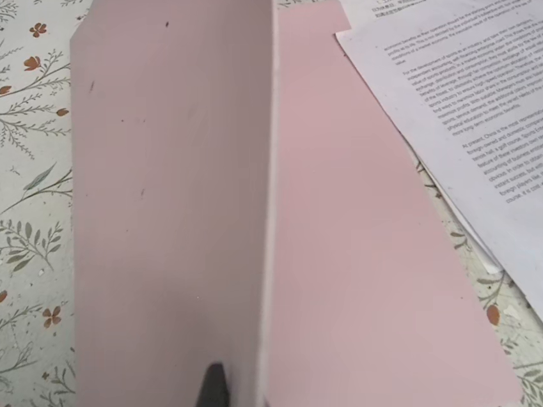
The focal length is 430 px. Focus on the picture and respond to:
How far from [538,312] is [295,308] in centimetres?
14.0

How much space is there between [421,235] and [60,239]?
242mm

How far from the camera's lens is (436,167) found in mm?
316

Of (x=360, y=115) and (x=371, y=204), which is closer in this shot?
(x=371, y=204)

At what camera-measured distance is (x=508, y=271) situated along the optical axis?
0.29 m

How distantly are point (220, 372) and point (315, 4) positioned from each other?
357 millimetres

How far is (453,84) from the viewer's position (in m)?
0.35

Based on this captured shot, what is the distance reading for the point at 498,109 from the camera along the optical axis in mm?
337

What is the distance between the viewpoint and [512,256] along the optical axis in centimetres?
29.3

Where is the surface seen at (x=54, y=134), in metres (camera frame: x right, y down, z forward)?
(-0.172, -0.051, 0.323)

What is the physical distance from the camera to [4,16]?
377 mm

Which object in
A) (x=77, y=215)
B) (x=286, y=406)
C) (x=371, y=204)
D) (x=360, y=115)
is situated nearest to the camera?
(x=286, y=406)

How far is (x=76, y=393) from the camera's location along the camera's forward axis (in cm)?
25.4

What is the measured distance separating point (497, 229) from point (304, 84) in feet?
0.54

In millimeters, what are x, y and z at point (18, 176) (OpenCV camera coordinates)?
(-191, -19, 308)

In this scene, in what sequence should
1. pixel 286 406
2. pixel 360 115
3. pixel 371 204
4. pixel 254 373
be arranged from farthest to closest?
pixel 360 115 > pixel 371 204 > pixel 286 406 > pixel 254 373

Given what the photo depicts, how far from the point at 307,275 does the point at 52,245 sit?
0.17m

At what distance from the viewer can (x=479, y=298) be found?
0.930ft

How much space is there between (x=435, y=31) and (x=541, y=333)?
0.23m

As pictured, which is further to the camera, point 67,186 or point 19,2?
point 19,2

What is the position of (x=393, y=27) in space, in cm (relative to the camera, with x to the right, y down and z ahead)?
(10.5, -14.4, 36.9)

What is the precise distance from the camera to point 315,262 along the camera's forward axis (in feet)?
0.94

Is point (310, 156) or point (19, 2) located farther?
point (19, 2)
